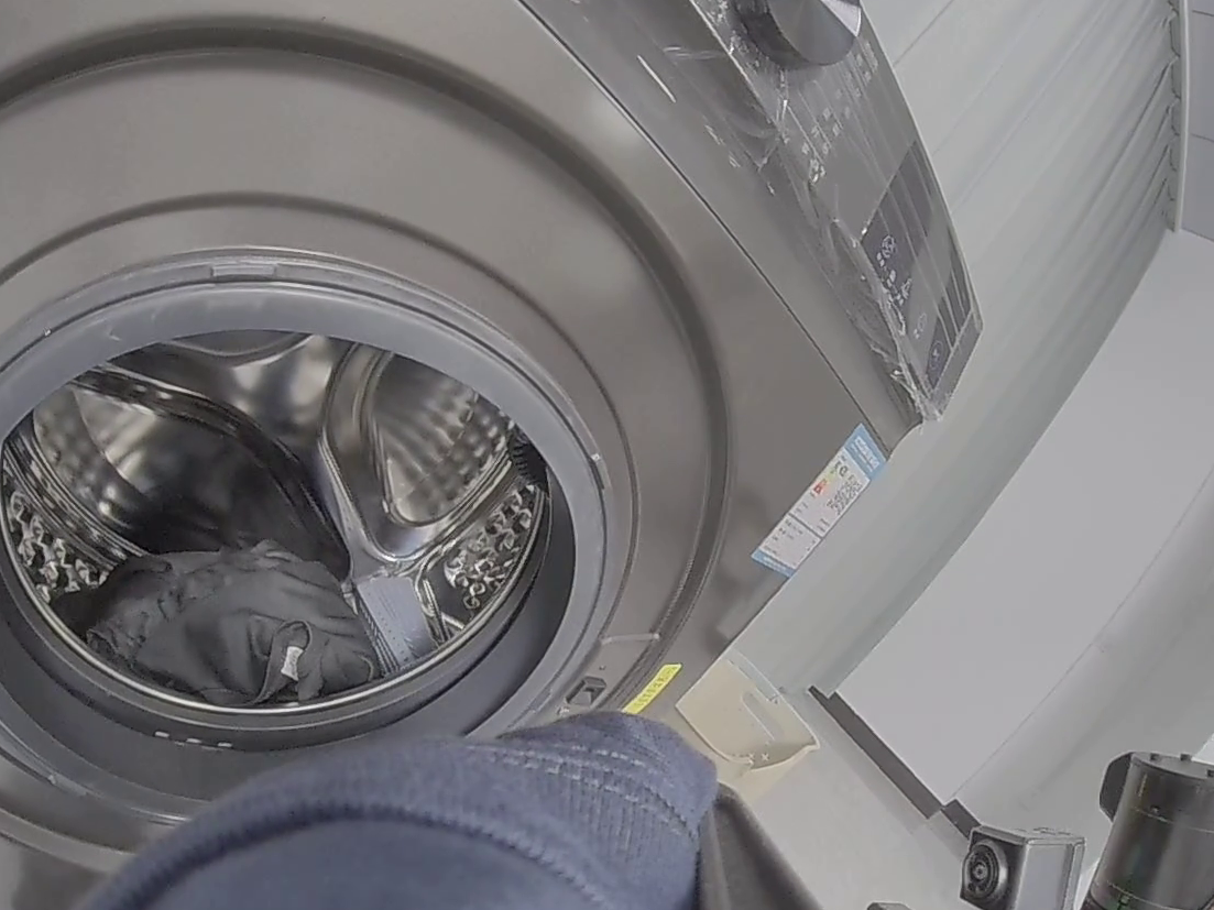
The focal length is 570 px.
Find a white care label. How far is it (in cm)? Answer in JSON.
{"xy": [860, 459], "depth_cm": 37.0}
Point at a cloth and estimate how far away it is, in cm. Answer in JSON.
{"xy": [258, 623], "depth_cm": 35.7}
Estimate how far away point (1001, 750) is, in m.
2.070
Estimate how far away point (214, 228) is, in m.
0.137
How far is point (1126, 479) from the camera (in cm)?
198.3
